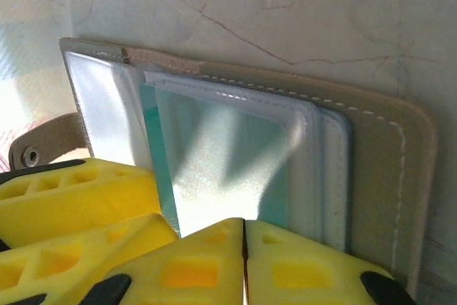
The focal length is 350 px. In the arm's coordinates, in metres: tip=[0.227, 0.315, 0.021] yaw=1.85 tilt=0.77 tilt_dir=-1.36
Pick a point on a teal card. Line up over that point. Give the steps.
Teal card: pixel (226, 157)
Where the gripper would land: (271, 216)
Error right in the image ≈ -0.008 m
Error up in the image ≈ 0.020 m
Image right, in the arm's axes = (cos(yaw), sin(yaw)) = (cos(1.85), sin(1.85)) = (-0.276, 0.961)
Image up, in the arm's axes = (-sin(yaw), cos(yaw)) = (-0.961, -0.276)
Move = error right × image right + error up × image up = -0.008 × (-0.276, 0.961) + 0.020 × (-0.961, -0.276) = (-0.017, -0.013) m
Target = tip + move = (0.227, 0.315) + (-0.017, -0.013) = (0.210, 0.302) m
Distance to move = √((-0.017)² + (-0.013)²) = 0.021 m
Lined up before the move (within 0.02 m)? 0.021 ≥ 0.02, so no
